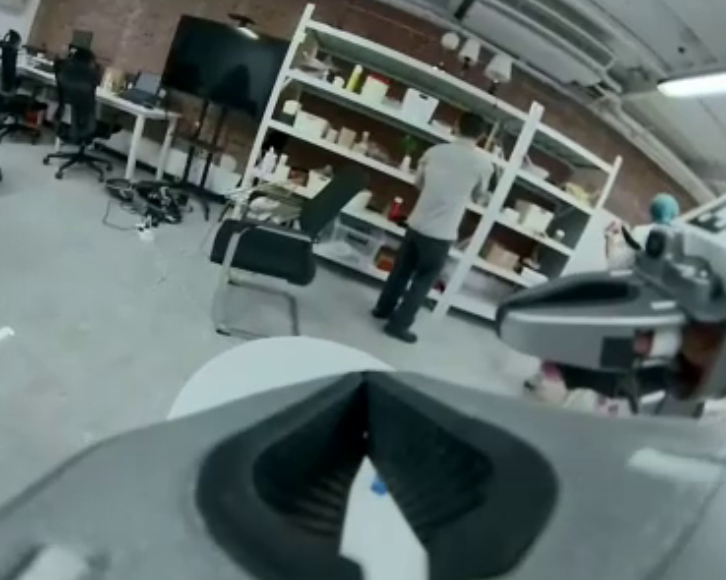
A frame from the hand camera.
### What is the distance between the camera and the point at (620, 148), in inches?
Its depth is about 105.4 in.

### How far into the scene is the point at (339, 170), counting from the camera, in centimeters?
It's 259.0 cm away.

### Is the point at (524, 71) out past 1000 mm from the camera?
yes

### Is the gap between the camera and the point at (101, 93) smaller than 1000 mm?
no

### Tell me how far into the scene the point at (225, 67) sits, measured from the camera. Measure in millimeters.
Depth: 2053 mm.

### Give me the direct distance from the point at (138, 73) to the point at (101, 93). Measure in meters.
Straight line: 0.479 m.

